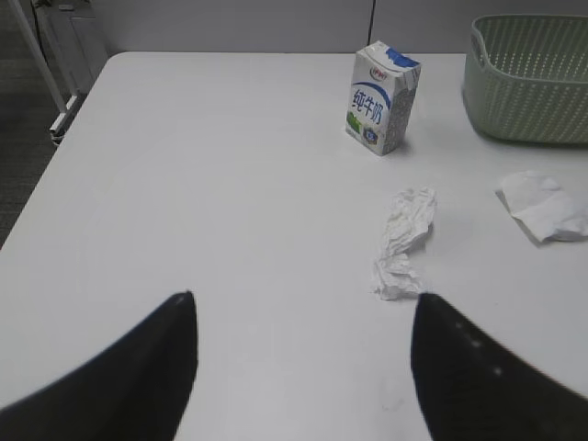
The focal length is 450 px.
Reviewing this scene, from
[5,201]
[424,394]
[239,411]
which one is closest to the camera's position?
[424,394]

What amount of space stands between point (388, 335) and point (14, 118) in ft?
5.92

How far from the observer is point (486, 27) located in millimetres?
568

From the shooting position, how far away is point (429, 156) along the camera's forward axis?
0.53 meters

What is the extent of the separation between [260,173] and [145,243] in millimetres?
145

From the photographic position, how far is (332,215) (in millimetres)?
463

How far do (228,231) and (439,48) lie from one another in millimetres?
448

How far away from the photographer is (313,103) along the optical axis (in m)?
0.60

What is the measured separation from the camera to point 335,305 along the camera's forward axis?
15.45 inches

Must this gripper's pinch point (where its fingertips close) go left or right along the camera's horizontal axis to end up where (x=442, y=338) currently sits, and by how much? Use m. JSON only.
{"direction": "right", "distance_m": 0.029}

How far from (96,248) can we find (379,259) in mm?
269

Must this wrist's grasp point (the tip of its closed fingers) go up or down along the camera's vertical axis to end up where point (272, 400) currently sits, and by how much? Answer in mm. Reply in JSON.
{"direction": "down", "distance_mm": 112}

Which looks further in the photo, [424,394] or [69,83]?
[69,83]

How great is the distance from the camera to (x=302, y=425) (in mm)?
327

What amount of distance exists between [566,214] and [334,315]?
0.825 feet

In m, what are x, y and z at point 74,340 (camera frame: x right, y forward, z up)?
(-0.180, 0.370, -0.109)

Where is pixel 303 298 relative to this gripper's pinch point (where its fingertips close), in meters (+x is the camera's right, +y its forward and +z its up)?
(0.004, 0.277, -0.048)

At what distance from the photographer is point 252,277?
41.2 centimetres

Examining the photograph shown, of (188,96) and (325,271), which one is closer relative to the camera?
(325,271)

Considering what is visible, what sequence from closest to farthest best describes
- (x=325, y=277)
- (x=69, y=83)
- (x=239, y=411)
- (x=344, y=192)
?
(x=239, y=411) → (x=325, y=277) → (x=344, y=192) → (x=69, y=83)

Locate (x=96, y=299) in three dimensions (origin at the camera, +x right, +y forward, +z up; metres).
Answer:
(-0.174, 0.395, -0.081)

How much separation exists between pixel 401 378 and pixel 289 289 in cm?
11.7

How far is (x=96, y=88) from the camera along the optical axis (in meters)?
0.62

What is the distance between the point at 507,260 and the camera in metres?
0.43

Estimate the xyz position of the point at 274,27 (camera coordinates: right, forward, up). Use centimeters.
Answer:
(-3.2, 65.4, 25.9)

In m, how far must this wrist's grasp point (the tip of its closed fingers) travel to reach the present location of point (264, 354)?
0.26

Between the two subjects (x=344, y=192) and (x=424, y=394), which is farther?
(x=344, y=192)
